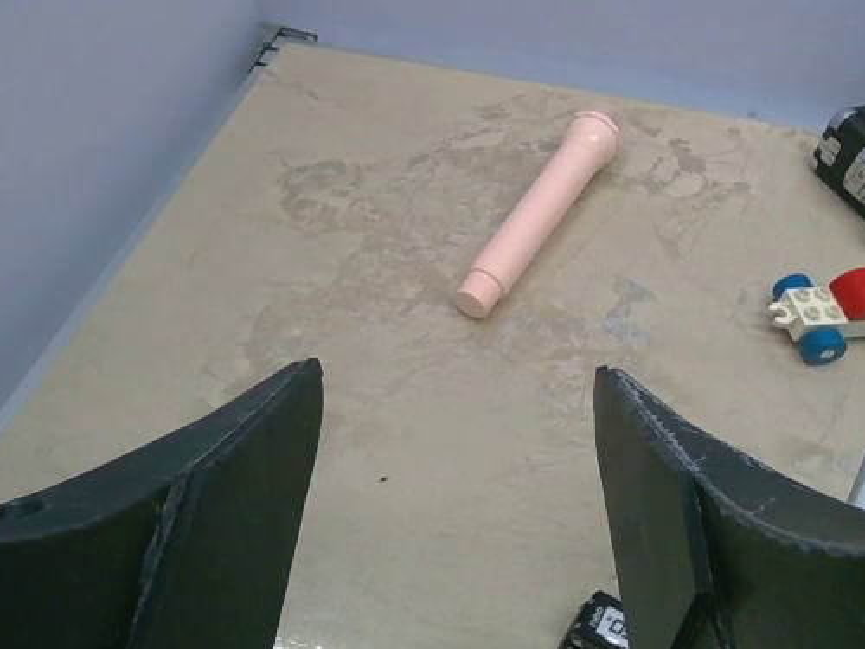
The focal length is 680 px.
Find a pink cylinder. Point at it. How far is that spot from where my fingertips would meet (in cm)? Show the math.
Where the fingertips would meet: at (458, 380), depth ≈ 14.8 cm
Pink cylinder: at (590, 146), depth ≈ 53.3 cm
Forward = object depth - fingertip depth = 53.3 - 14.8 = 38.5 cm
Right of the fingertips ≈ 8.3 cm
Down from the fingertips ≈ -12.1 cm
Total distance = sqrt(forward^2 + right^2 + down^2) = sqrt(38.5^2 + 8.3^2 + (-12.1)^2) = 41.2 cm
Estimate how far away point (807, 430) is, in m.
0.420
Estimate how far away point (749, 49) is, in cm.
63.0
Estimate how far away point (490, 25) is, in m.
0.656
